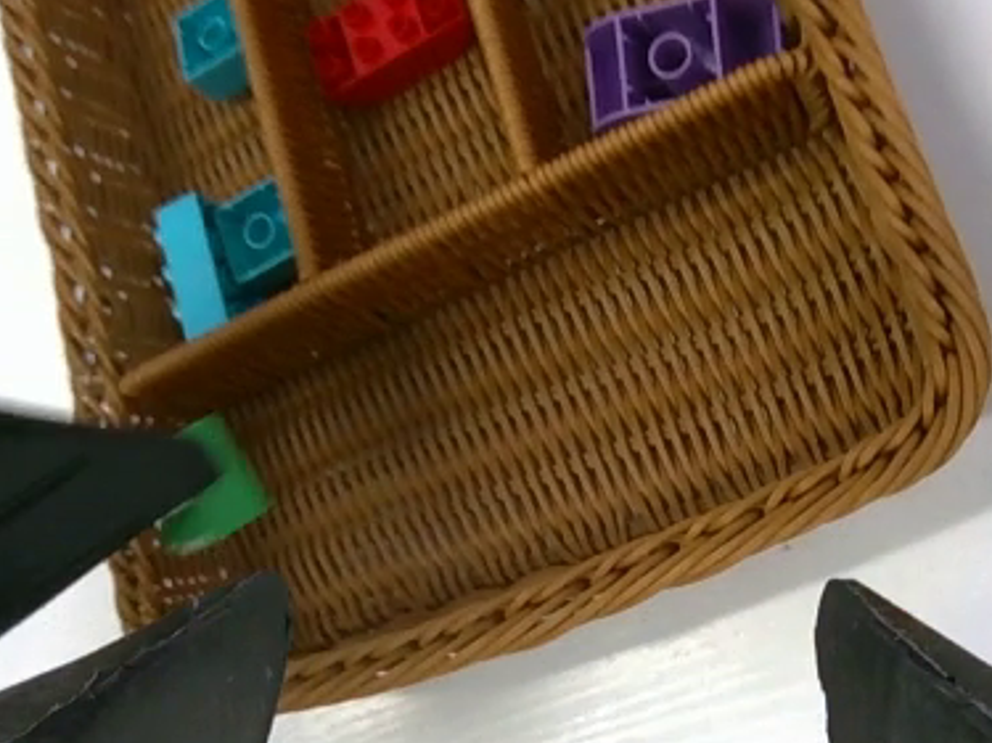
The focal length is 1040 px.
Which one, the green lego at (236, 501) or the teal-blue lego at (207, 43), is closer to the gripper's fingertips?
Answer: the green lego
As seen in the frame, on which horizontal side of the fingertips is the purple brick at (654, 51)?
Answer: right
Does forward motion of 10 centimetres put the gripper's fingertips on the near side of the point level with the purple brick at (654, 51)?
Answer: yes
